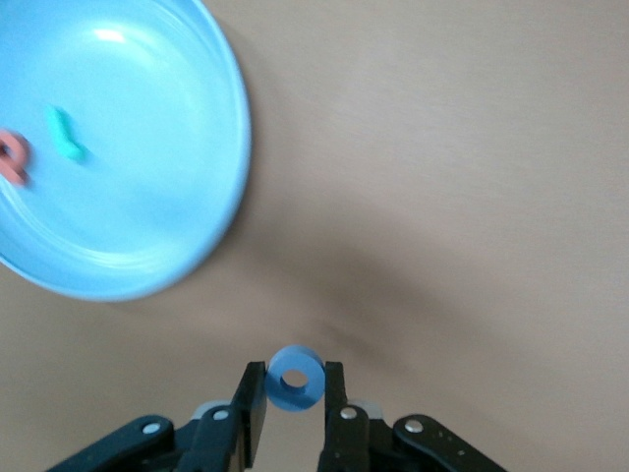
Prompt: Tell me the distance from the camera to the spot at (413, 88). Round it. Answer in a sentence.
Response: The z-distance from the camera to the spot at (413, 88) is 21 cm.

Prompt: Where in the image can you see the blue plate?
Response: (147, 216)

